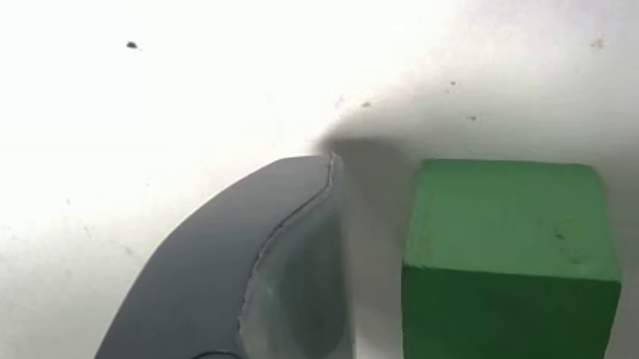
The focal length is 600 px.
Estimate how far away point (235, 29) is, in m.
0.135
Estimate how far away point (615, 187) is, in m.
0.138
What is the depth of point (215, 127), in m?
0.152
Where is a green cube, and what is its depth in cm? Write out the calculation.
Position in the image: (511, 275)
Endpoints: (404, 277), (620, 291)
Size in the image = √((620 − 404)² + (291 − 277)²) = 216 px
True size ≈ 3.9 cm
Depth = focal length × true size / size in the image = 600 × 3.9 / 216 = 10.8 cm
